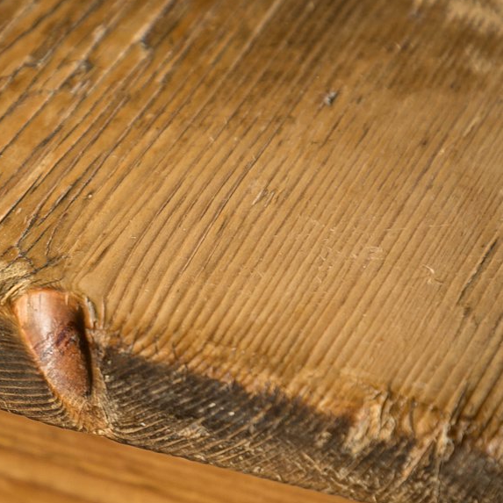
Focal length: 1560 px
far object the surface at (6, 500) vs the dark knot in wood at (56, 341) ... surface at (6, 500)
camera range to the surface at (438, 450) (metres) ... 0.320
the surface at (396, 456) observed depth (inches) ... 12.7
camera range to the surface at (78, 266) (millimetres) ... 339
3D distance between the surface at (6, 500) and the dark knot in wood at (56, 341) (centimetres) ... 15.0
